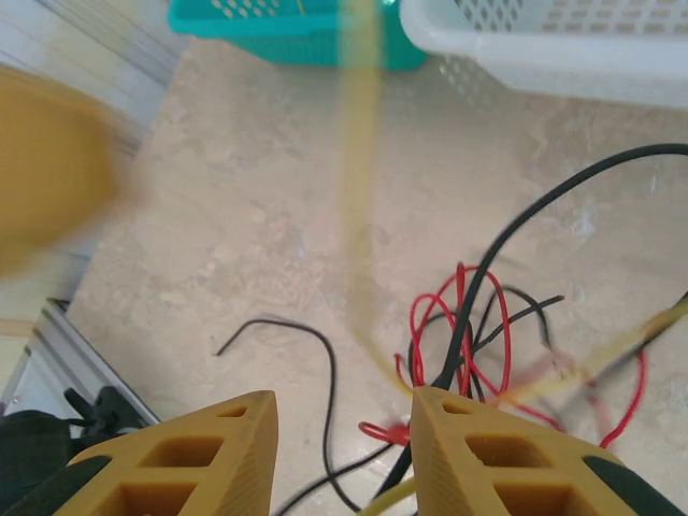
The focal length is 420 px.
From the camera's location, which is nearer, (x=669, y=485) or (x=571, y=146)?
(x=669, y=485)

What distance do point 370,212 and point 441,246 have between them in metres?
0.070

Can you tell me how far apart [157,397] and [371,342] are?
25.3 cm

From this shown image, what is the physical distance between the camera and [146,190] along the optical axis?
1.761 feet

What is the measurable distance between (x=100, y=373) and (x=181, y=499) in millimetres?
519

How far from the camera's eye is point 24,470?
12.11 inches

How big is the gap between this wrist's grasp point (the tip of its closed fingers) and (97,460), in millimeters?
48

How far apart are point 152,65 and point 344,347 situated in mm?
524

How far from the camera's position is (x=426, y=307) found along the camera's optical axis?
0.307 metres

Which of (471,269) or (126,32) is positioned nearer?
(471,269)

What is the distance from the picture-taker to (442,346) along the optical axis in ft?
0.965

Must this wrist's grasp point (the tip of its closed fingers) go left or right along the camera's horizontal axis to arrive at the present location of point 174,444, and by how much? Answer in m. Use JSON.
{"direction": "left", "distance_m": 0.029}

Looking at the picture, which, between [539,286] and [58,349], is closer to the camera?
[539,286]

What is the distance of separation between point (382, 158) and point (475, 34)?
0.490 feet

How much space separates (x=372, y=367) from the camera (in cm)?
31.8

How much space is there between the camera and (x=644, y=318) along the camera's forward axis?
0.780 ft

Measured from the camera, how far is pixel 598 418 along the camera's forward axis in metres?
0.238

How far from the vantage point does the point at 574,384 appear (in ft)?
0.813

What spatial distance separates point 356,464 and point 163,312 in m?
0.272

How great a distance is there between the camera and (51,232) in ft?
0.201

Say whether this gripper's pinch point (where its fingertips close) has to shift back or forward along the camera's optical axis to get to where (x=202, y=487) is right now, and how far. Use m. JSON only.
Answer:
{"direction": "back", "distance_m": 0.036}

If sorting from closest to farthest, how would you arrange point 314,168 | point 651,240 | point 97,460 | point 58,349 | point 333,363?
point 97,460 → point 651,240 → point 333,363 → point 314,168 → point 58,349

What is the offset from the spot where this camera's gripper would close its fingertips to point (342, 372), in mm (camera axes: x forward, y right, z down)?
(236, 0, 57)

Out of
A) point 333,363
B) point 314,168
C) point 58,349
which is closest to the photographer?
point 333,363

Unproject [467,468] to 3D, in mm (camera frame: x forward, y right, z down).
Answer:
(62, 18, 31)

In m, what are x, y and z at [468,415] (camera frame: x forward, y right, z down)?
(0.078, 0.023, 0.030)

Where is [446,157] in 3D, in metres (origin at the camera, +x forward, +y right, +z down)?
(0.327, 0.081, -0.076)
